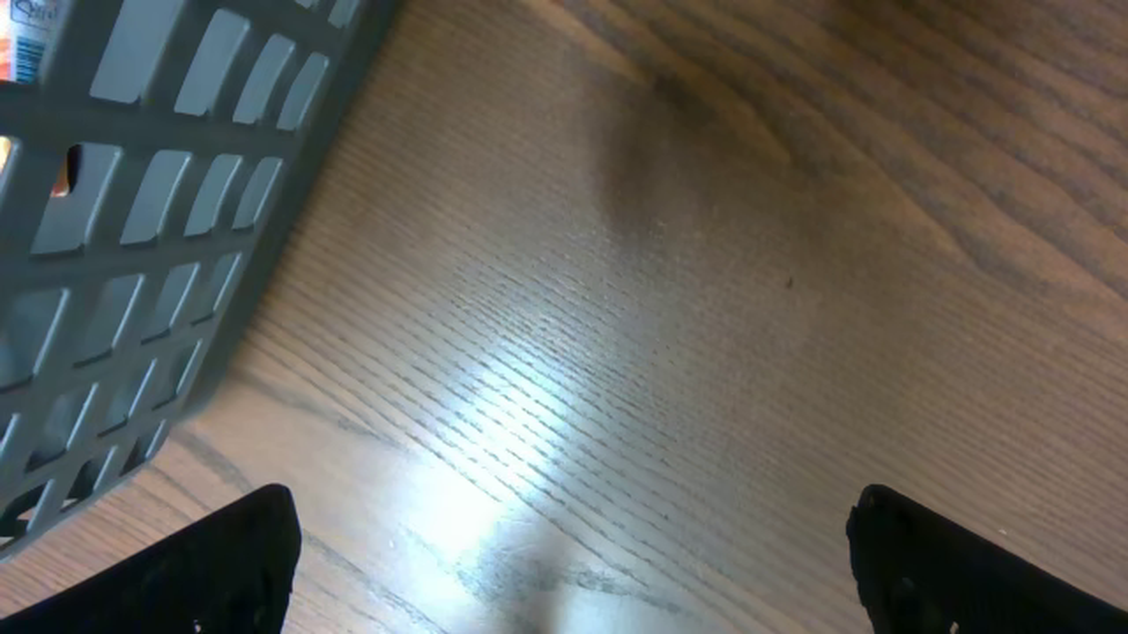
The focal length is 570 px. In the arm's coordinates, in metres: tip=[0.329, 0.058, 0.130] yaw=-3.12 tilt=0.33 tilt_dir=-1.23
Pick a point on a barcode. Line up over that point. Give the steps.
Barcode: at (32, 46)
Spot straight below the gripper: (603, 351)
Gap right in the picture: about -0.094 m
Gap up in the picture: about 0.079 m
Picture right, in the arm's axes = (cos(yaw), sin(yaw)) = (cos(-3.12), sin(-3.12)) = (-1.000, -0.022)
Picture up, in the arm's axes = (-sin(yaw), cos(yaw)) = (0.022, -1.000)
Move = gap right * picture right + gap up * picture up = -0.094 * (-1.000, -0.022) + 0.079 * (0.022, -1.000) = (0.096, -0.077) m
Target = tip + move = (0.329, 0.058) + (0.096, -0.077) = (0.425, -0.019) m
Distance to move = sqrt(0.096^2 + (-0.077)^2) = 0.123 m
Lined up before moving (within 0.02 m)? 0.123 >= 0.02, so no
